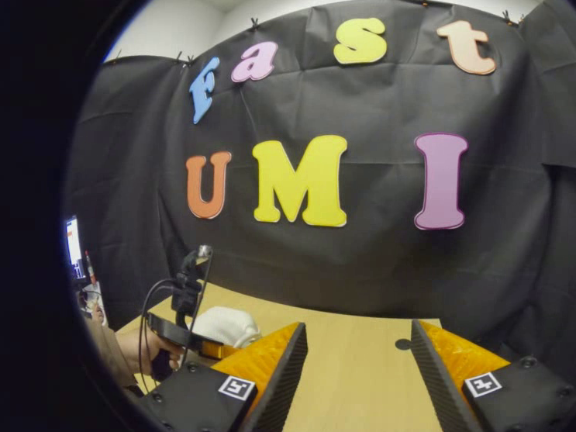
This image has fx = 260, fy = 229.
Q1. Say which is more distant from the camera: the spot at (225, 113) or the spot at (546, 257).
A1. spot at (225, 113)

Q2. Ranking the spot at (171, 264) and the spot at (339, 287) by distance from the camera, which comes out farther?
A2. spot at (171, 264)

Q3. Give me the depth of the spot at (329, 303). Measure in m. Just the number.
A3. 0.852

